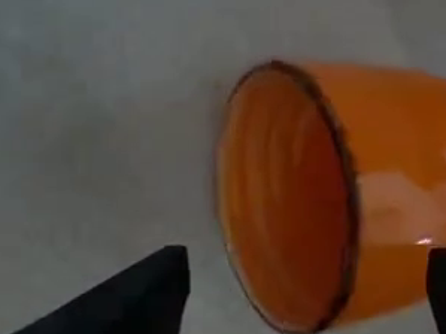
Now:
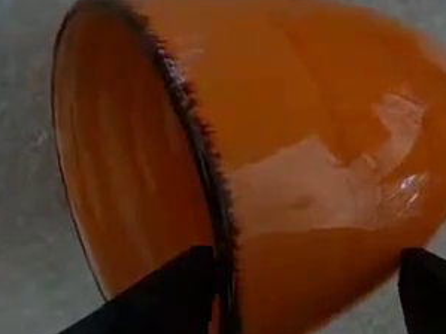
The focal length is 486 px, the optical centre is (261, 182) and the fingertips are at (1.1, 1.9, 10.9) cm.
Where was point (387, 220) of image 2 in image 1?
out of view
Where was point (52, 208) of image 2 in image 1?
[203, 212]
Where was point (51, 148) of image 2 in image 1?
[211, 169]
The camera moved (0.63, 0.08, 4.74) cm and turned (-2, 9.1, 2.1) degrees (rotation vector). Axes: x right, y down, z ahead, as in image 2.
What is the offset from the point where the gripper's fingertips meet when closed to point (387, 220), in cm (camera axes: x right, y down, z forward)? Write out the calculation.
Match in image 1: out of view, so can't triangulate
Depth ≈ 9.5 cm
Right of the camera = (x - centre x) * depth / focal length = (387 - 261) * 9.5 / 486 = 2.5 cm
Down from the camera = (y - centre y) * depth / focal length = (220 - 182) * 9.5 / 486 = 0.7 cm
From the fingertips = (right, down, depth) - fingertips = (2.5, 0.7, 9.5) - (1.1, 1.9, 10.9) = (1.4, -1.2, -1.4) cm
Is that point where the fingertips would close? maybe
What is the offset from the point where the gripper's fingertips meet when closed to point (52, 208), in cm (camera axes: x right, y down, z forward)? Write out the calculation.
Match in image 1: (203, 212)
Lens distortion: small
Without the rotation = (203, 212) rotated by (2, -9.1, -2.1) degrees = (124, 199)
Disparity in x = 124 - 52 = 72 px
Pixels from centre = 124 - 261 = -137 px
Depth = (focal length * move right - pixels from centre * move ahead) / disparity = (486 * 0.63 - (-137) * 4.74) / 72 = (306.18 - (-649.38)) / 72 = 955.56 / 72 = 13.3 cm
Right of the camera = (x - centre x) * depth / focal length = (52 - 261) * 13.3 / 486 = -5.7 cm
Down from the camera = (y - centre y) * depth / focal length = (208 - 182) * 13.3 / 486 = 0.7 cm
From the fingertips = (right, down, depth) - fingertips = (-5.7, 0.7, 13.3) - (1.1, 1.9, 10.9) = (-6.8, -1.2, 2.4) cm
Is that point where the fingertips would close? no
